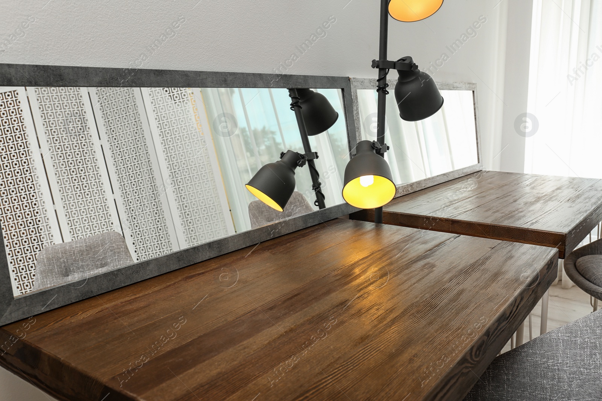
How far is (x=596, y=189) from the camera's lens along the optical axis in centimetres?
177

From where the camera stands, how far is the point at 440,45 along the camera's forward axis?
7.64ft

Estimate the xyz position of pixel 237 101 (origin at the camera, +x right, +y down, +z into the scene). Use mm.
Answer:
(-195, -304, 1204)

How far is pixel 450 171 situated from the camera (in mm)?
2279

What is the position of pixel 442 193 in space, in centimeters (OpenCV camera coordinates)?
(69, -3, 191)

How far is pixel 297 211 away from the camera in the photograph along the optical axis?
4.49ft

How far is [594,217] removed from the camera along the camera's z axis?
1.49 m

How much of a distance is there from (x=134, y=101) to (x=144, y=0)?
0.97ft

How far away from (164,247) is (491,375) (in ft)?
2.63

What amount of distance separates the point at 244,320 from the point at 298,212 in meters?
0.66

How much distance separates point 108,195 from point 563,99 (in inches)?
123

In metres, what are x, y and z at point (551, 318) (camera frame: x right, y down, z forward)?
(1.50, 0.71, 2.34)

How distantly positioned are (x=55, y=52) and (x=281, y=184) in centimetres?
61

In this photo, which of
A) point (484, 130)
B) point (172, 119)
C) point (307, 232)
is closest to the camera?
point (172, 119)

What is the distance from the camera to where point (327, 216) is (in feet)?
4.76

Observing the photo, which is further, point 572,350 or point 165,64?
point 165,64

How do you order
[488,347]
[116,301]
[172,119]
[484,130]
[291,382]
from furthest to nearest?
[484,130], [172,119], [116,301], [488,347], [291,382]

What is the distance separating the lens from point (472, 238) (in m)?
1.17

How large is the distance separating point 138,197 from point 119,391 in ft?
1.72

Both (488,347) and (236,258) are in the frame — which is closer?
(488,347)

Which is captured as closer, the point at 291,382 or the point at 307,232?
the point at 291,382

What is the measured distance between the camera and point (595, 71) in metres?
2.70

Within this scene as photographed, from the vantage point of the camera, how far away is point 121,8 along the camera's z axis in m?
1.01
